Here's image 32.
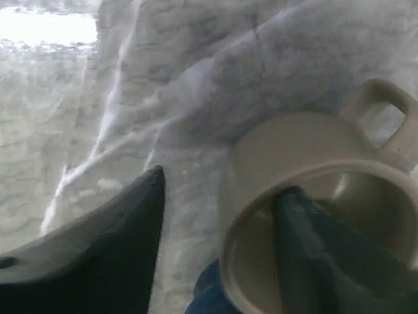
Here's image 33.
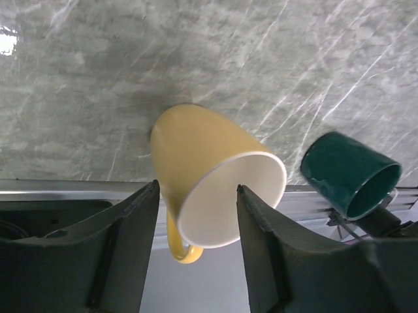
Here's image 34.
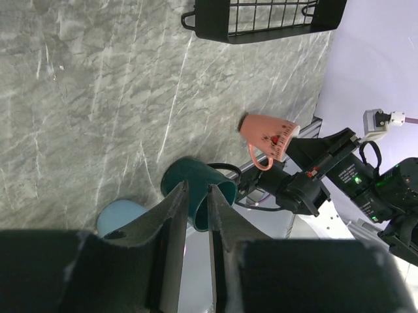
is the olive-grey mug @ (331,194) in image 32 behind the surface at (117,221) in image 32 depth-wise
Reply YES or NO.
YES.
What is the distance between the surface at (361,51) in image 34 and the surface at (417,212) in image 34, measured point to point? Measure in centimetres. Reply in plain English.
About 43.9 cm apart.
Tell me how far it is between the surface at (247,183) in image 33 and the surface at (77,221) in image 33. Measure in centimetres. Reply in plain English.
16.0 cm or so.
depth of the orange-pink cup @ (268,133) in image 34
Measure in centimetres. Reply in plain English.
Its depth is about 43.2 cm.
